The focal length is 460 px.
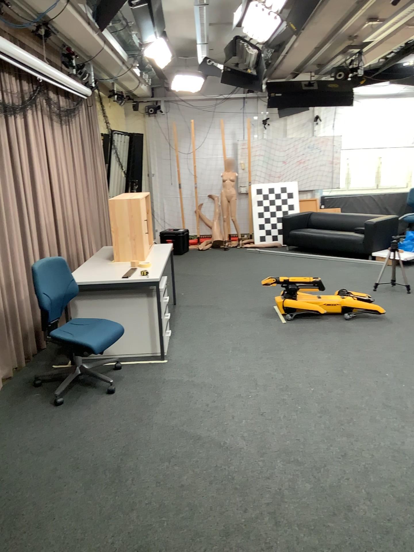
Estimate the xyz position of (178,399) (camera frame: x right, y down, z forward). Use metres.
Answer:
(-0.19, 0.91, 3.24)

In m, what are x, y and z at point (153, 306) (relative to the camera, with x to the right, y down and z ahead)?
(-0.44, 0.30, 3.81)

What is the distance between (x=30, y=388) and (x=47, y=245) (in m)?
1.46

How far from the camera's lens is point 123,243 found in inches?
170

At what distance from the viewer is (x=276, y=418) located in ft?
9.67

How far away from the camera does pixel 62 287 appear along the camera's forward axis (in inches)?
137

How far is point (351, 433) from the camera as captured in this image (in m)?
2.75

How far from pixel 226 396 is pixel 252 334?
123 centimetres

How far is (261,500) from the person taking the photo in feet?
7.33

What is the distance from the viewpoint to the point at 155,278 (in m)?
3.85

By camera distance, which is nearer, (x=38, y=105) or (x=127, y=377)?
(x=127, y=377)

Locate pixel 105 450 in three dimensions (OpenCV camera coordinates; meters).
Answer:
(-0.58, 1.05, 2.67)

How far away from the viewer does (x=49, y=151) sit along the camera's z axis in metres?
4.50

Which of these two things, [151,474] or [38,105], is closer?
[151,474]

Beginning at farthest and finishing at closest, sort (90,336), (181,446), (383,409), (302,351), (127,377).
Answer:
(302,351) → (127,377) → (90,336) → (383,409) → (181,446)

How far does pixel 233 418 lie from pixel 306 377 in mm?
796

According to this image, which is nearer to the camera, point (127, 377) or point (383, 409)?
point (383, 409)

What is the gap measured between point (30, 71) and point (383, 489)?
3.78 metres

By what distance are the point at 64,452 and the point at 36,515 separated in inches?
19.0

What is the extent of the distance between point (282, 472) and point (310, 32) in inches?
151

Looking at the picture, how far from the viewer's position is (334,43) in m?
4.77

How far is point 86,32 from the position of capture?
4172mm

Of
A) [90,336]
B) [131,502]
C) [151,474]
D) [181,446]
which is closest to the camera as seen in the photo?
[131,502]
